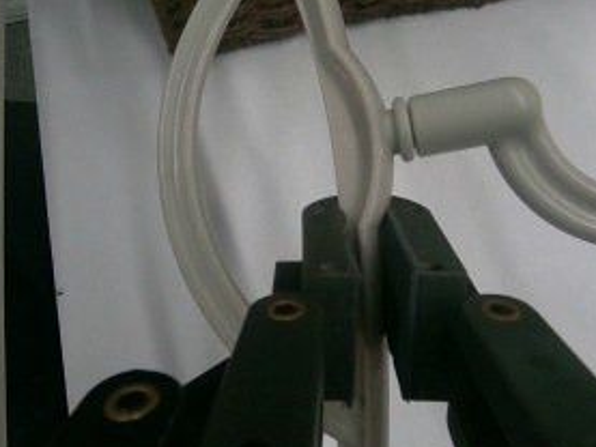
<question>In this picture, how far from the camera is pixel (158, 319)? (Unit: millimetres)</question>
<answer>218 millimetres</answer>
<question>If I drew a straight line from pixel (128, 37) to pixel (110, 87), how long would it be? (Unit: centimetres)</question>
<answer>3.5 centimetres</answer>
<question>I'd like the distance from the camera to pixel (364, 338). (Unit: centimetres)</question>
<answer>9.1 centimetres</answer>
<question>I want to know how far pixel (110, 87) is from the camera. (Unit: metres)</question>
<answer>0.265 metres</answer>
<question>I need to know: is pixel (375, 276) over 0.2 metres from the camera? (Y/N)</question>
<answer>N</answer>
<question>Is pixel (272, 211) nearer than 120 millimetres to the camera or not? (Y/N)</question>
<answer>N</answer>
